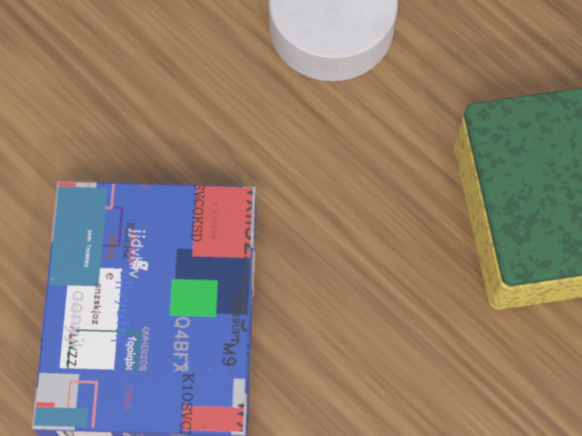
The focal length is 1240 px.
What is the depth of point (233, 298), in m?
0.437
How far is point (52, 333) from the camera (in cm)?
43.2
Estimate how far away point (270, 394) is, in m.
0.454
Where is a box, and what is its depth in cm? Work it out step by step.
Pixel: (148, 311)
Opposite edges: (45, 307), (252, 315)
Apparent span = √((252 - 45)² + (315 - 307)²) = 207 px
True span ≈ 7.3 cm
Distance from the camera = focal length × true span / apparent span = 1240 × 7.3 / 207 = 43.7 cm
